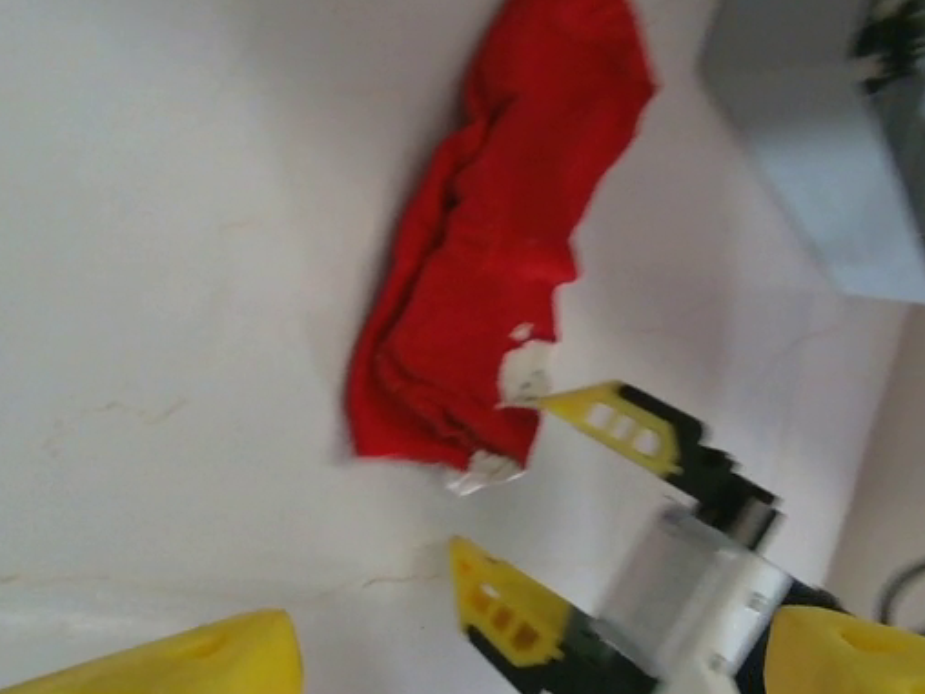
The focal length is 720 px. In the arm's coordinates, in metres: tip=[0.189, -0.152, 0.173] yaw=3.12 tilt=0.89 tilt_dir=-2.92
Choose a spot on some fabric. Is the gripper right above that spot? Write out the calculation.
Fabric: at (558, 88)
Where the gripper would land: (85, 418)
Error right in the picture ≈ 0.178 m
Error up in the picture ≈ 0.095 m
Picture right, in the arm's axes = (cos(yaw), sin(yaw)) = (cos(3.12), sin(3.12)) = (-1.000, 0.022)
Picture up, in the arm's axes = (-sin(yaw), cos(yaw)) = (-0.022, -1.000)
Move = error right · picture right + error up · picture up = 0.178 · (-1.000, 0.022) + 0.095 · (-0.022, -1.000) = (-0.180, -0.091) m
Target = tip + move = (0.189, -0.152) + (-0.180, -0.091) = (0.009, -0.243) m
Distance to move = √((-0.180)² + (-0.091)²) = 0.202 m
Lined up (within 0.02 m)? 0.202 ≥ 0.02, so no
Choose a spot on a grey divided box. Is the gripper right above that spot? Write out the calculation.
Grey divided box: at (873, 173)
Where the gripper would land: (85, 418)
Error right in the picture ≈ 0.388 m
Error up in the picture ≈ 0.060 m
Picture right, in the arm's axes = (cos(yaw), sin(yaw)) = (cos(3.12), sin(3.12)) = (-1.000, 0.022)
Picture up, in the arm's axes = (-sin(yaw), cos(yaw)) = (-0.022, -1.000)
Move = error right · picture right + error up · picture up = 0.388 · (-1.000, 0.022) + 0.060 · (-0.022, -1.000) = (-0.389, -0.051) m
Target = tip + move = (0.189, -0.152) + (-0.389, -0.051) = (-0.200, -0.203) m
Distance to move = √((-0.389)² + (-0.051)²) = 0.392 m
Lined up (within 0.02 m)? 0.392 ≥ 0.02, so no
